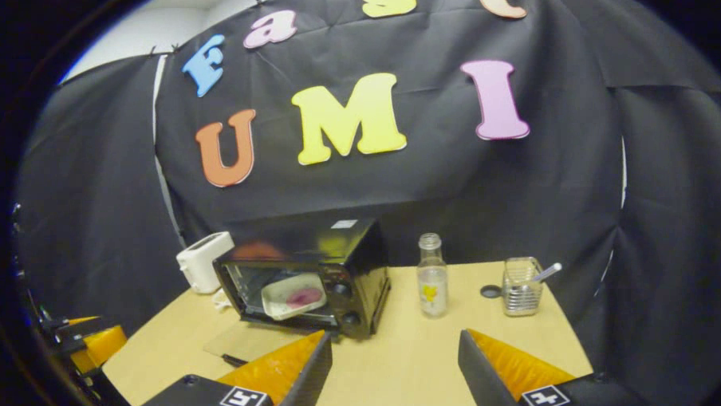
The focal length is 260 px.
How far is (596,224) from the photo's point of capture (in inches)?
23.52

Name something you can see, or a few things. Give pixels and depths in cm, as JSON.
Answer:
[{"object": "white toaster", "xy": [203, 260], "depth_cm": 70.1}]

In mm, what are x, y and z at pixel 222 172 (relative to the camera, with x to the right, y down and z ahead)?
(-531, -149, 875)

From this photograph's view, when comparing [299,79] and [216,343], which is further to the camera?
[299,79]

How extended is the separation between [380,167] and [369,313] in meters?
0.495

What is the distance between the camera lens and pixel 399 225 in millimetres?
779

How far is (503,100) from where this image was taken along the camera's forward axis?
624 millimetres

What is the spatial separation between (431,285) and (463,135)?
1.650ft

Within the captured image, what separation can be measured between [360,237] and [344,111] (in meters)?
0.498

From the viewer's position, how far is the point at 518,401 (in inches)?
1.95

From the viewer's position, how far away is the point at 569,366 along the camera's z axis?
211mm

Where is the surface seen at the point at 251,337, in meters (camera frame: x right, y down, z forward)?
(-0.259, 0.328, 0.461)

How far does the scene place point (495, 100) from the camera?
2.069ft

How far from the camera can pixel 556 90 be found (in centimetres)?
56.2

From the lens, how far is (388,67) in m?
0.701

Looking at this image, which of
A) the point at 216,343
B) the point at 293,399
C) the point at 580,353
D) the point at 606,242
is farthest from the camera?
the point at 606,242

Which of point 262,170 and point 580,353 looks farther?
point 262,170

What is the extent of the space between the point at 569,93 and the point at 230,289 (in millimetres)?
1157
